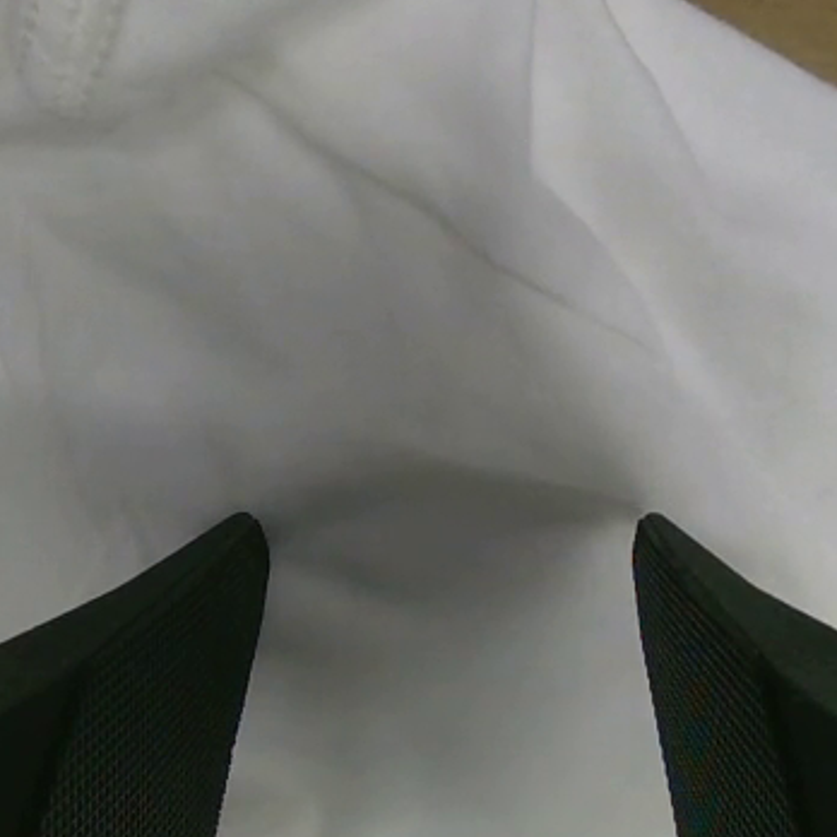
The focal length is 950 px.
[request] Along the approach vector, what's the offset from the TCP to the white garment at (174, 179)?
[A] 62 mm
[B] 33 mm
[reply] [B]
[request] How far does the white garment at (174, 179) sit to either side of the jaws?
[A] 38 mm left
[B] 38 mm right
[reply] [A]
